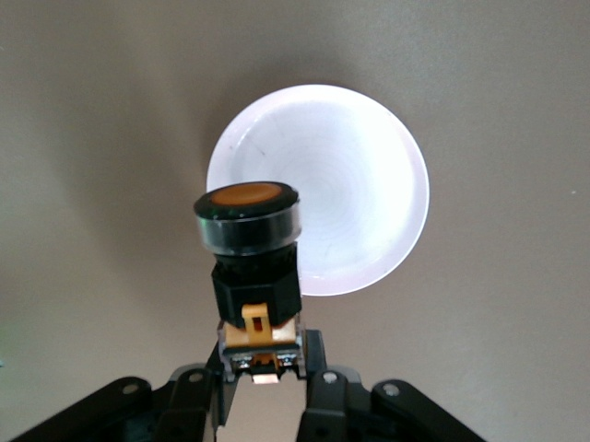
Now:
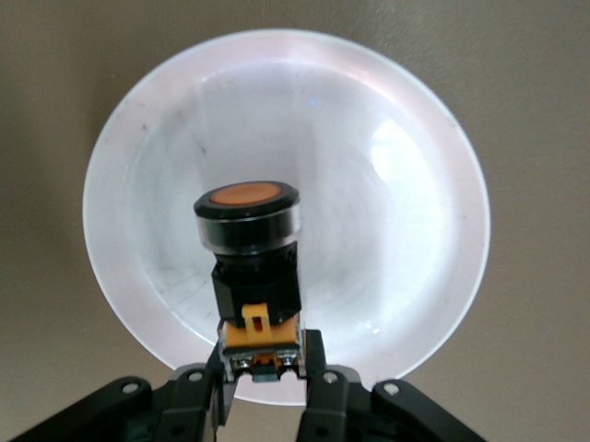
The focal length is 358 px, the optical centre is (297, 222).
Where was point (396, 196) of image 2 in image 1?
[373, 159]
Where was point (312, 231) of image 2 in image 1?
[330, 188]
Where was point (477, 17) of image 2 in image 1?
[395, 54]
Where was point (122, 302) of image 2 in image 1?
hidden
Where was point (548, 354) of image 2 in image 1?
[496, 242]
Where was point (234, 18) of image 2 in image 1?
[268, 82]
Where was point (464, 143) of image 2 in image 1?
[399, 123]
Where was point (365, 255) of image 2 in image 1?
[363, 196]
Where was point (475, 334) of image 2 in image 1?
[444, 236]
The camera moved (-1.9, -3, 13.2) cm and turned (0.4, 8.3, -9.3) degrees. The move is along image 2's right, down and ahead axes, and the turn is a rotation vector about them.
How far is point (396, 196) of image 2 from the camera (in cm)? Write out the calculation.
In image 1: (373, 159)
Lens distortion: small
Corrected for the turn = (373, 159) rotated by (-0.4, -8.3, 9.3) degrees = (329, 172)
Shift in x = 329 − 396 = -67 px
Pixels from centre = 329 − 297 = 32 px
Depth = (focal length × move right − pixels from centre × move ahead) ÷ shift = (358 × (-1.9) − 32 × 13.2) ÷ (-67) = (-680.2 − 422.4) ÷ (-67) = -1102.6 ÷ (-67) = 16.5 cm
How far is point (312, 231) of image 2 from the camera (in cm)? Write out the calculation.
In image 1: (330, 188)
Lens distortion: small
Corrected for the turn = (330, 188) rotated by (-0.4, -8.3, 9.3) degrees = (283, 192)
Shift in y = 192 − 231 = -39 px
Pixels from centre = 192 − 222 = -30 px
Depth = (focal length × move down − pixels from centre × move ahead) ÷ shift = (358 × (-3) − (-30) × 13.2) ÷ (-39) = (-1074 − (-396)) ÷ (-39) = -678 ÷ (-39) = 17.4 cm
